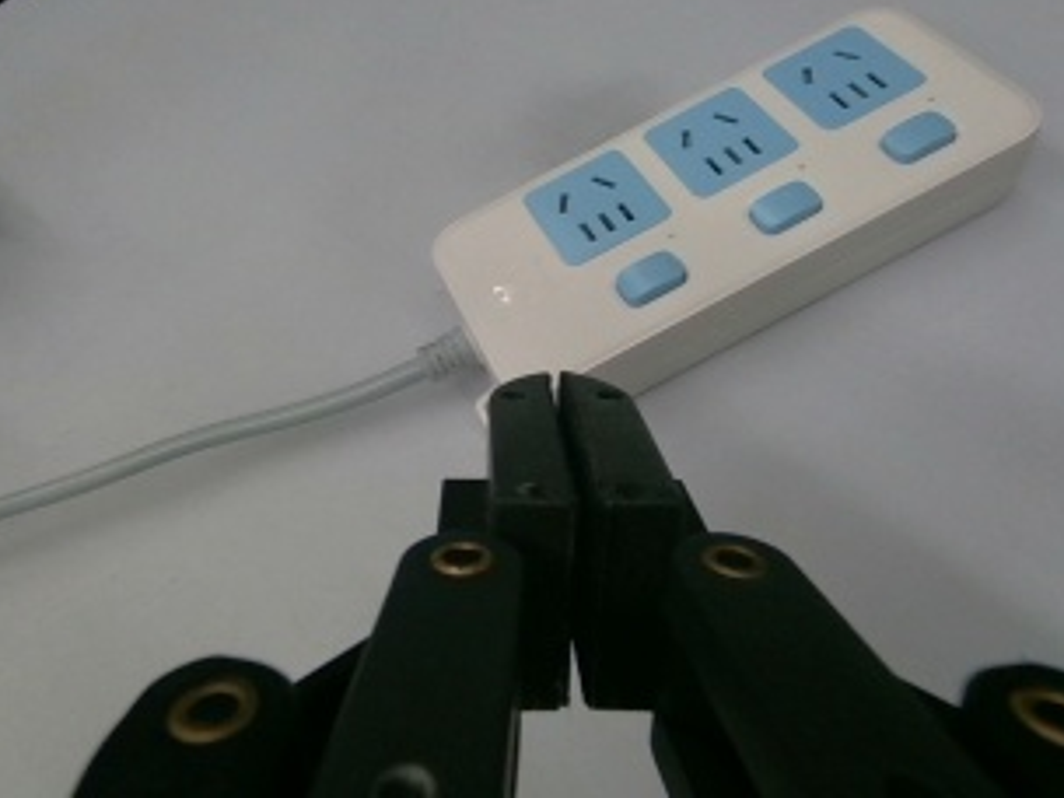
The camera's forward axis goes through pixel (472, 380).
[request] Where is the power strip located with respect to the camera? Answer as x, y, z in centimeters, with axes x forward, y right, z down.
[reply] (20.9, 9.1, -5.7)
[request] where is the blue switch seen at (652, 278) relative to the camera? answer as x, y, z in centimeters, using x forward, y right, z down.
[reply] (20.4, 4.8, -2.7)
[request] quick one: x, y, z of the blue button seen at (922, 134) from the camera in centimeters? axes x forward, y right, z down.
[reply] (20.4, 12.2, -6.6)
